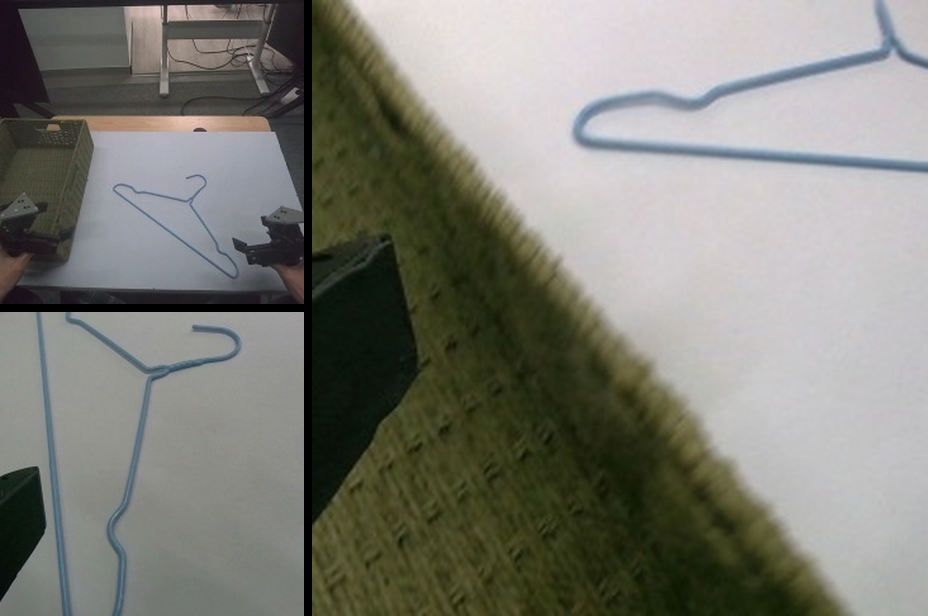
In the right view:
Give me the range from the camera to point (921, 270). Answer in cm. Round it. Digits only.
26
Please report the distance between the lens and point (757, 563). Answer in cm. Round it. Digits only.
8
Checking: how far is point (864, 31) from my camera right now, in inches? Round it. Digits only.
14
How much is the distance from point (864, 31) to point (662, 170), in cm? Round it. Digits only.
20
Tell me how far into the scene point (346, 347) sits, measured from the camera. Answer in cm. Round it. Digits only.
7
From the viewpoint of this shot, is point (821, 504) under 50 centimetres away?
yes
